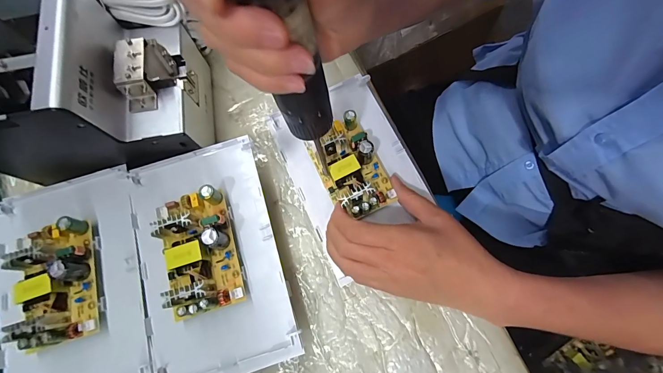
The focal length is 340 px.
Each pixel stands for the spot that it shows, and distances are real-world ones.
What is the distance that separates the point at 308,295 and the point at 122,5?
0.319 metres

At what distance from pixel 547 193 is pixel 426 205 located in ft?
0.663

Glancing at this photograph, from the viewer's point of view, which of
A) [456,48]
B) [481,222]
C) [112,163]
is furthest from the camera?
[456,48]

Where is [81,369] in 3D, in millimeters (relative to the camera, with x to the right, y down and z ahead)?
(-204, 149, 274)

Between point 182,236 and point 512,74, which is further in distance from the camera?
point 512,74

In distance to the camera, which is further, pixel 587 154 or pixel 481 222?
pixel 481 222

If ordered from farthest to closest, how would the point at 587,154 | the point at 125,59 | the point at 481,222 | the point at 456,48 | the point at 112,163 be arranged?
the point at 456,48
the point at 481,222
the point at 112,163
the point at 125,59
the point at 587,154

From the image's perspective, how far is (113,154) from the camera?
0.318 m

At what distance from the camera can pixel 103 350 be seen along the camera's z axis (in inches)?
10.96

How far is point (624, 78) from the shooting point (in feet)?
0.733

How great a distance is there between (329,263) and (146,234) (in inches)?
6.75

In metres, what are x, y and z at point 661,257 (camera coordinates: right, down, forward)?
(0.335, 0.072, 0.341)

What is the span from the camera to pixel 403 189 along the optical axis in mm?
324

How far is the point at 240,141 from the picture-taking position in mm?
325

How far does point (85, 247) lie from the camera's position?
29.0 centimetres

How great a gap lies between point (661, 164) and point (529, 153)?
18.5 cm

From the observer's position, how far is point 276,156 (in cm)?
36.6

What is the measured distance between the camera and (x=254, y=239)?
30.1 cm

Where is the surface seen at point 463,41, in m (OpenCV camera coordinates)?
(0.333, -0.365, 0.850)

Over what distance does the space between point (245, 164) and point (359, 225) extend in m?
0.125

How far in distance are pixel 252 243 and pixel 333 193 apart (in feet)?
0.299

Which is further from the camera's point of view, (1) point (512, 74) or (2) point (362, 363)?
(1) point (512, 74)

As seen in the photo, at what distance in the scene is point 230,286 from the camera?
0.277 m
